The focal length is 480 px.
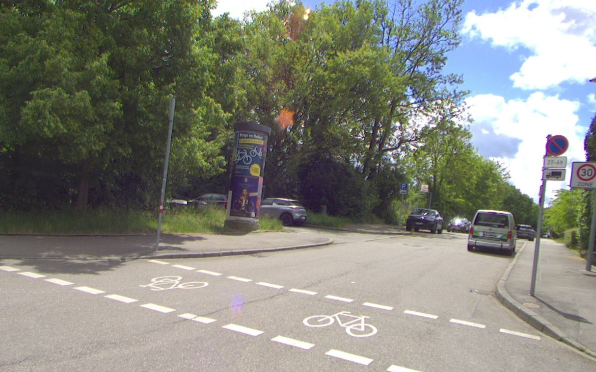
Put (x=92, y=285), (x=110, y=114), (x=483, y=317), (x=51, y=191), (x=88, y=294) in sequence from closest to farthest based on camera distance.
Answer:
1. (x=88, y=294)
2. (x=92, y=285)
3. (x=483, y=317)
4. (x=110, y=114)
5. (x=51, y=191)

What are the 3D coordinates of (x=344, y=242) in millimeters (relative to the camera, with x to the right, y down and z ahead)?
(1926, 2312, 20689)

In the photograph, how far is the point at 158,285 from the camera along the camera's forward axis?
27.0ft

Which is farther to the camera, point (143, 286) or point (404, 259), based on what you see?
point (404, 259)

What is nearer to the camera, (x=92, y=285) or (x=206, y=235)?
(x=92, y=285)

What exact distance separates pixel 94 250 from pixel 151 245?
1.91m

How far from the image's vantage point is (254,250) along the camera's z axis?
13.7 meters

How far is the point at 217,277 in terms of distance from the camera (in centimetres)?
952

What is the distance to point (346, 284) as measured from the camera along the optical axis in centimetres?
1034

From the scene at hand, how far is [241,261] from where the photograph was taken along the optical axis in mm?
11875

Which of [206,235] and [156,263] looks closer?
[156,263]

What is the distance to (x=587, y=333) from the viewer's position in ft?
25.5

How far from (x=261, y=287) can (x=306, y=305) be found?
1.38 m

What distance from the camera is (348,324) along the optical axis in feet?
22.7

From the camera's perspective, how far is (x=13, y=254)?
31.0ft

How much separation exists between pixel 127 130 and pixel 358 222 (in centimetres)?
2438

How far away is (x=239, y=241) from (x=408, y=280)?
594 centimetres

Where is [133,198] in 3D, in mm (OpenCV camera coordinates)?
(-6244, 453, 17842)

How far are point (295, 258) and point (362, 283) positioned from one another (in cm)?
358

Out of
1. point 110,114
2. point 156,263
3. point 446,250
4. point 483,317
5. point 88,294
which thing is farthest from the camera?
point 446,250

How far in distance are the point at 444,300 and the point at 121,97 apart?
962cm

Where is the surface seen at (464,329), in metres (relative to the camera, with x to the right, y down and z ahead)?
(2.45, 2.07, 7.42)

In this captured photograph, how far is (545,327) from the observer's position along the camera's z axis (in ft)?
27.3
